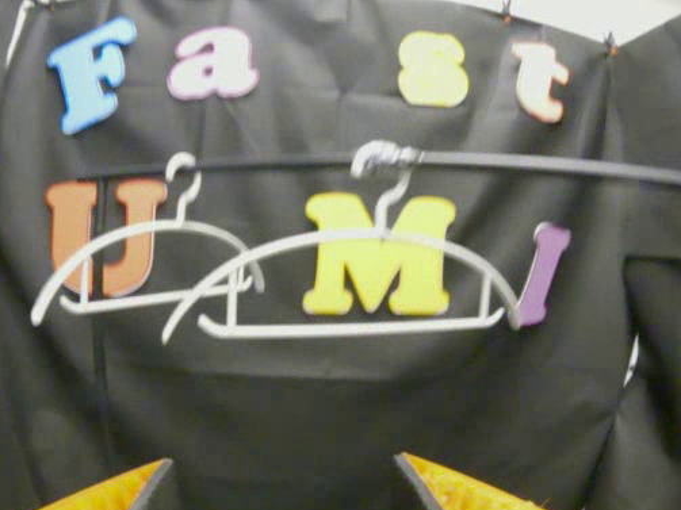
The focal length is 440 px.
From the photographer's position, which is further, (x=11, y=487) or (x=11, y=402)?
(x=11, y=402)

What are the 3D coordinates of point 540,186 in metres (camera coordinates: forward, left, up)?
(0.958, -0.480, 0.191)

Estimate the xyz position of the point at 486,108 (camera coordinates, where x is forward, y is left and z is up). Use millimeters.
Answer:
(958, -355, 400)

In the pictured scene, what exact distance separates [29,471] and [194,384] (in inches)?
21.56

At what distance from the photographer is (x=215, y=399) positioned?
867mm

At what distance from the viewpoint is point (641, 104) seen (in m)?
0.856

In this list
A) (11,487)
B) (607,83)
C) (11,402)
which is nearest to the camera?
(11,487)

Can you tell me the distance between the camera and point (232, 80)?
0.910 meters

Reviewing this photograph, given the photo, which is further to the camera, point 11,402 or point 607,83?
point 607,83

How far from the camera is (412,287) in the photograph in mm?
913

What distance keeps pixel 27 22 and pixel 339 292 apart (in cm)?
124.5

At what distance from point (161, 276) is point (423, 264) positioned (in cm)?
55.6

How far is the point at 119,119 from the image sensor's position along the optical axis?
88.2 centimetres

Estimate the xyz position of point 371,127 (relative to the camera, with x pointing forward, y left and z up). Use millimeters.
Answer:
(933, -72, 320)

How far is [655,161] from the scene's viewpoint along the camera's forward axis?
83.0 centimetres

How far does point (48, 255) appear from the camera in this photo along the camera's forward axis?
32.85 inches

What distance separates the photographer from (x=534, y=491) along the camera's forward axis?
3.032ft

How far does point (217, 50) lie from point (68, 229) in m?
0.588

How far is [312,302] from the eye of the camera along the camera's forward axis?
2.934 feet

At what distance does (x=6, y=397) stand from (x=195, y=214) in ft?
2.188

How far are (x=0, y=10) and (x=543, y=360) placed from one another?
1778 mm

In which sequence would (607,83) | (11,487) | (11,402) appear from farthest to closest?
1. (607,83)
2. (11,402)
3. (11,487)
